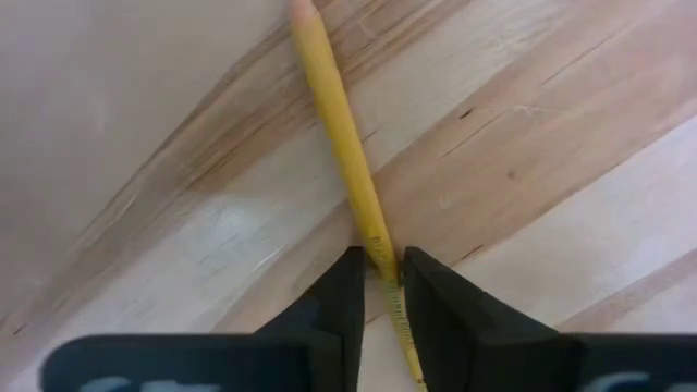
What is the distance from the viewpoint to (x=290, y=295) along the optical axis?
0.107 meters

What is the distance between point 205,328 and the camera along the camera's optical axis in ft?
0.343

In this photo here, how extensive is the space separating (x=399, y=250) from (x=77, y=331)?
10.0cm

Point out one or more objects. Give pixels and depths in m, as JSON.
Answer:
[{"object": "pencil", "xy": [346, 163], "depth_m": 0.090}]

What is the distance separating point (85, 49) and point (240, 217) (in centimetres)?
5.0

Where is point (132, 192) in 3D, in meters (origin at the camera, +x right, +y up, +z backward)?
(-0.053, 0.002, -0.084)

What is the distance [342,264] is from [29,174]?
0.071 meters

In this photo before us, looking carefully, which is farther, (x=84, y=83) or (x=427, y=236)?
(x=427, y=236)

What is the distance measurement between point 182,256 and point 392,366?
77 mm

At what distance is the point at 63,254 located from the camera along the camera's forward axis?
3.51 inches

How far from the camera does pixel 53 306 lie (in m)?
0.098

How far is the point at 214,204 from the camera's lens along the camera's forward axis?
0.093 meters

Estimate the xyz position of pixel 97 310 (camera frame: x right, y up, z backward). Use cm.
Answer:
(-7.3, -3.2, -10.1)

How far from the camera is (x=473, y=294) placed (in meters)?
0.073

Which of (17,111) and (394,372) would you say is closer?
(17,111)

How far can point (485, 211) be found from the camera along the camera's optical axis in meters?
0.102

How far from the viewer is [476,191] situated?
0.326ft
